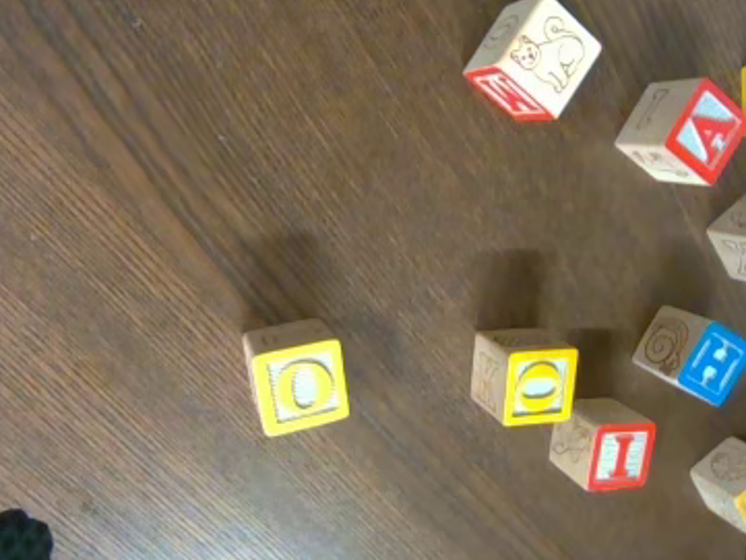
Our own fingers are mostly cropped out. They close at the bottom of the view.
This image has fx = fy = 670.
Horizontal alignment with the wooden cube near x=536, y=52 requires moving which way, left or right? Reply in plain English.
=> Compared with the jaws, the wooden cube near x=536, y=52 is off to the right.
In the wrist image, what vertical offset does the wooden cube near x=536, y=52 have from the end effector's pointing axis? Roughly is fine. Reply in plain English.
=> The up/down offset of the wooden cube near x=536, y=52 from the tool axis, in the tool frame, is 5 centimeters up.
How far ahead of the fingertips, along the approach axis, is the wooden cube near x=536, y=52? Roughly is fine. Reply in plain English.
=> Looking down the gripper's axis, the fingertips are behind the wooden cube near x=536, y=52 by 17 centimeters.
